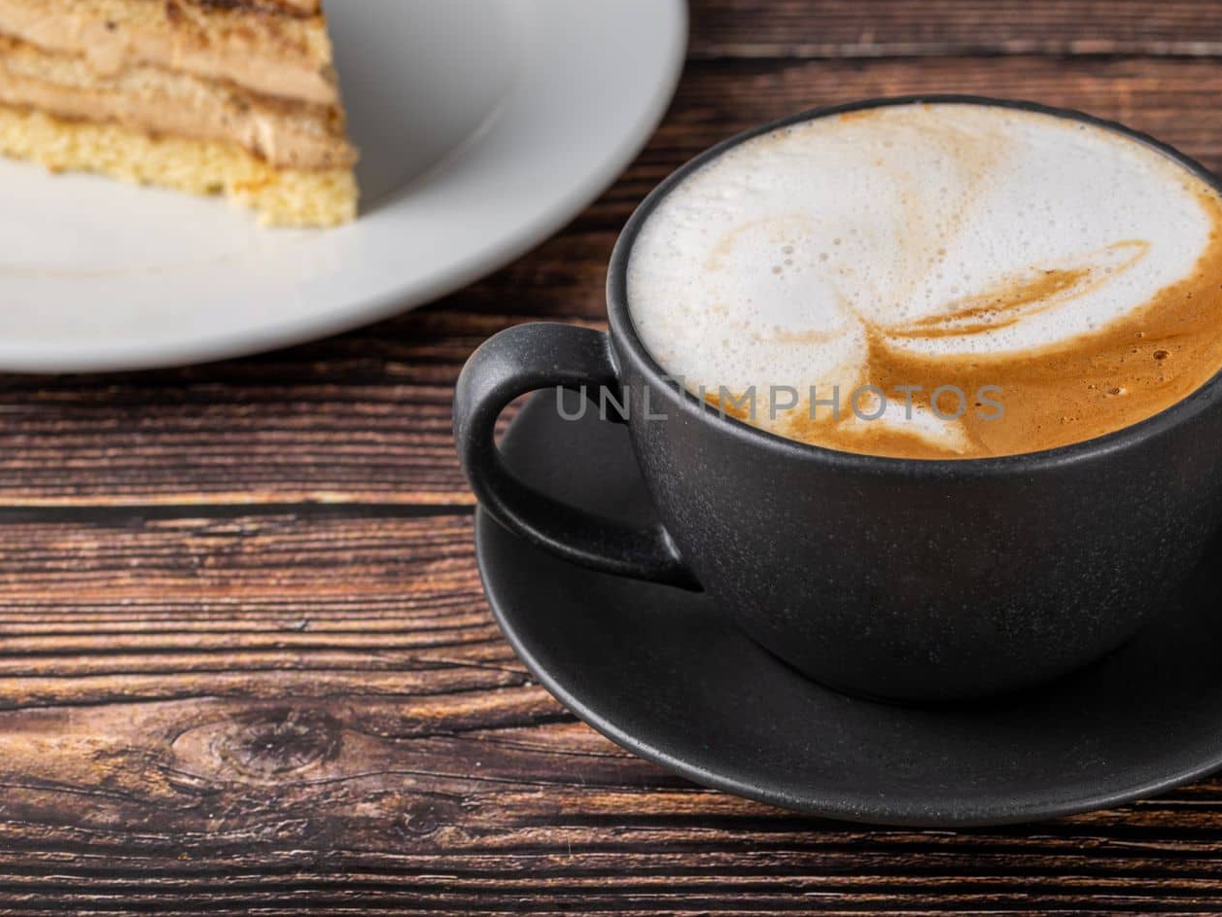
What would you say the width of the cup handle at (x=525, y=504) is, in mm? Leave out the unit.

28

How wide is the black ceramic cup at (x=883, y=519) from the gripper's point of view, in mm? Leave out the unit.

113

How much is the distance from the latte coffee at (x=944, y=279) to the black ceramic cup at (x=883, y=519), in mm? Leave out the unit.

52

